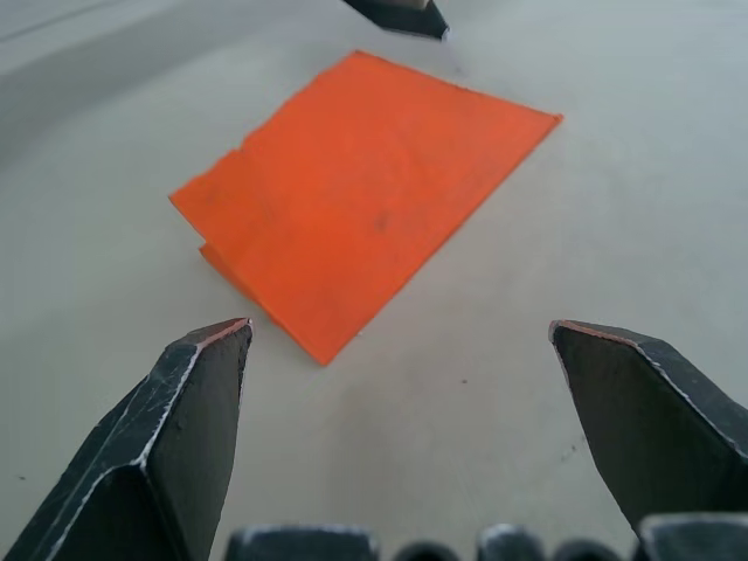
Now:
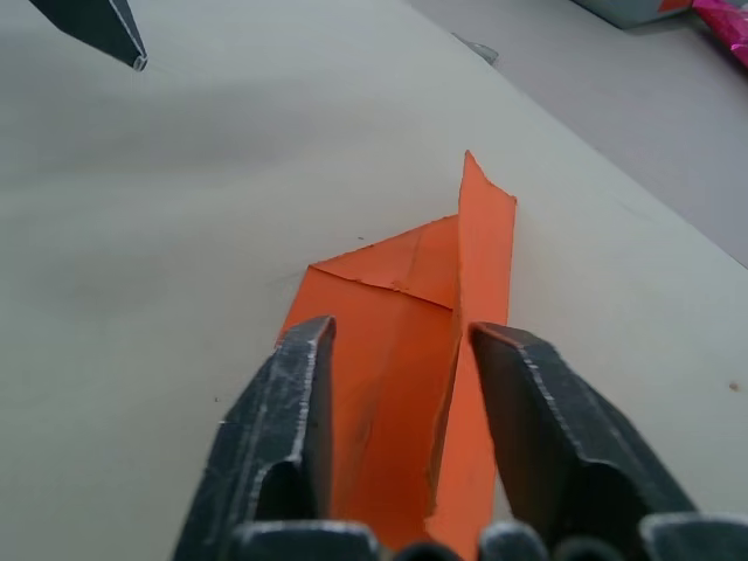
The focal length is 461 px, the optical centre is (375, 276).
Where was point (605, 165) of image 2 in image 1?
out of view
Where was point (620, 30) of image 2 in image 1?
out of view
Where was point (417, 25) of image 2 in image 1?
out of view
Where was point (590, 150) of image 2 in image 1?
out of view
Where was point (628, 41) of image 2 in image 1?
out of view
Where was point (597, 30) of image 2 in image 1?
out of view
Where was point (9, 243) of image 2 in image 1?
[227, 121]
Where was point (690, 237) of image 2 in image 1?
out of view
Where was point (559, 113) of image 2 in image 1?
out of view
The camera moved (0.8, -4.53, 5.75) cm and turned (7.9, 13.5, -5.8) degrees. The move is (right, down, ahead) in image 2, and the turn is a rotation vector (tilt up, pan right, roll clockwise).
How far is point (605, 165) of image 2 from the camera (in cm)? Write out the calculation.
Same point in image 1: out of view, so can't triangulate
Estimated depth ≈ 25.0 cm
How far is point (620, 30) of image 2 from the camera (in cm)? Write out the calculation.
Same point in image 1: out of view, so can't triangulate
Estimated depth ≈ 36.9 cm
